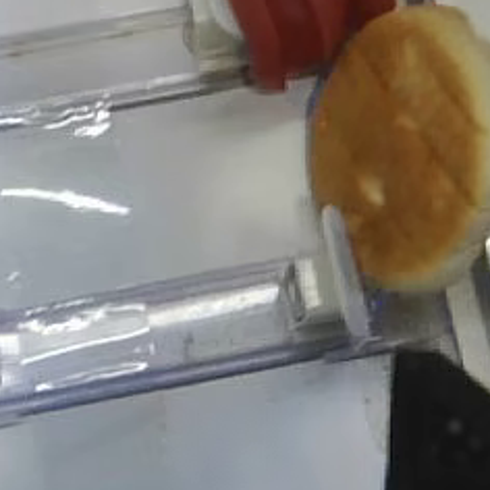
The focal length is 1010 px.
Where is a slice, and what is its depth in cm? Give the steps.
Location: (418, 135)
Endpoints: (418, 7), (418, 289)
Size in the image = 289 - 7 = 282 px
True size ≈ 8.6 cm
Distance = focal length × true size / size in the image = 1010 × 8.6 / 282 = 30.8 cm
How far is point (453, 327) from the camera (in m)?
0.345
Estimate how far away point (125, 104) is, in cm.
37.1
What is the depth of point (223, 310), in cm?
35.1
